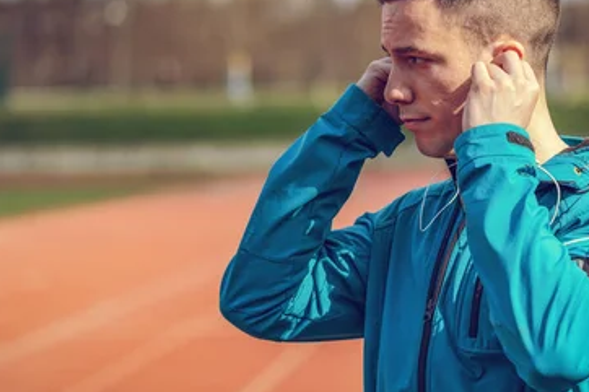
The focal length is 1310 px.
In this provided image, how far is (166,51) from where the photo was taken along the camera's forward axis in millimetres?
72381

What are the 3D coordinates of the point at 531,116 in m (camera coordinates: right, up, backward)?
(0.38, 0.13, -2.11)

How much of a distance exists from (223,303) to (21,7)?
238 ft

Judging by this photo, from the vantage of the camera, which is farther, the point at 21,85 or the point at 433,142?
the point at 21,85

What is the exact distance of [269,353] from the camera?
9932 mm

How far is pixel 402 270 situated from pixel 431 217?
0.36ft

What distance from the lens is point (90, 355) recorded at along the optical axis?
399 inches

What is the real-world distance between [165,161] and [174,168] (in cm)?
37

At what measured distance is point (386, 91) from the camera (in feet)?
7.23

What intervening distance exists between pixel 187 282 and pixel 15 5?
6170 centimetres

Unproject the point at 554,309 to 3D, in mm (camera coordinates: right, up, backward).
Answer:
(374, -164, -1879)

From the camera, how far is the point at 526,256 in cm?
189

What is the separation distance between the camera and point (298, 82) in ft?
245

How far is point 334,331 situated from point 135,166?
32.9 metres

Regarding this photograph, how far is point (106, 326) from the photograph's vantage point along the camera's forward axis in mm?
11488

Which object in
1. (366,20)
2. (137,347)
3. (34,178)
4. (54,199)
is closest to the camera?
(137,347)

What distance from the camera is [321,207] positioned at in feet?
7.80

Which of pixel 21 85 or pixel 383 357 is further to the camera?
pixel 21 85

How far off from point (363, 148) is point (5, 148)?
36022mm

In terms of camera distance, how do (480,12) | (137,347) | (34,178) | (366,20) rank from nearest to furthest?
(480,12), (137,347), (34,178), (366,20)

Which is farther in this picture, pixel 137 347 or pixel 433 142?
pixel 137 347

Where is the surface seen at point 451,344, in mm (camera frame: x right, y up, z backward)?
(250, -236, -2082)

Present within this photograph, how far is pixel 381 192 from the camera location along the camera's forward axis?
25.3 metres
